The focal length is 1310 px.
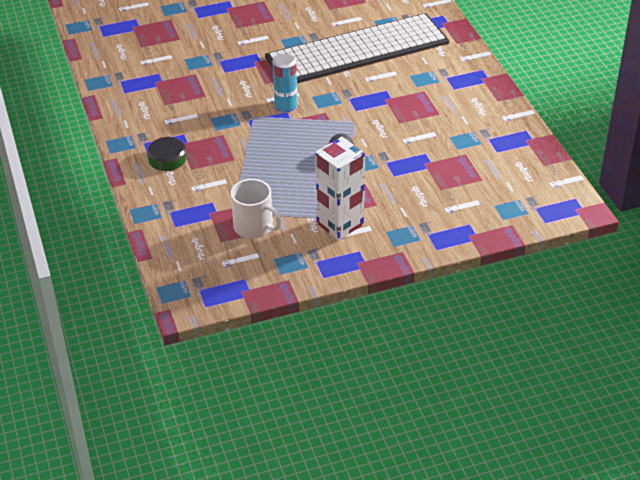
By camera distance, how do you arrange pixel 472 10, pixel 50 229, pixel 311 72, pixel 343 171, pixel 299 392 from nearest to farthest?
pixel 343 171
pixel 311 72
pixel 299 392
pixel 50 229
pixel 472 10

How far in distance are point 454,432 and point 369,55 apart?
1.063m

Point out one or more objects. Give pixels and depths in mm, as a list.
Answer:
- box (340, 188): 2620 mm
- can (166, 153): 2872 mm

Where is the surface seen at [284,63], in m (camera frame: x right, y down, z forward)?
(-0.079, -0.395, 2.941)

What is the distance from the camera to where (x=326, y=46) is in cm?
318.8

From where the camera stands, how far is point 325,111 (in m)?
3.030

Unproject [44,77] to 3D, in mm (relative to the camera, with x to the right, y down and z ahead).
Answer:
(-990, -584, 4725)

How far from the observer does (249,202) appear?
9.046 feet

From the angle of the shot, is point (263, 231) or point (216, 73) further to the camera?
point (216, 73)

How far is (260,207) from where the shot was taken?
2669 mm

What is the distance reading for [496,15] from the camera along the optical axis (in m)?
4.978

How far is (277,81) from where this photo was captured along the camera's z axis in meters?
2.969

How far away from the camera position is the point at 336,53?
3.166 m

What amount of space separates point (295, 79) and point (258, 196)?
36.6 centimetres

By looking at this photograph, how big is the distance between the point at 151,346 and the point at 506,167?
1.349 meters

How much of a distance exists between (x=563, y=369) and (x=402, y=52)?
1.085 metres

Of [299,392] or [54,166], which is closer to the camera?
[299,392]

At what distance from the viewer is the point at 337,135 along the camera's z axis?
287.6 centimetres
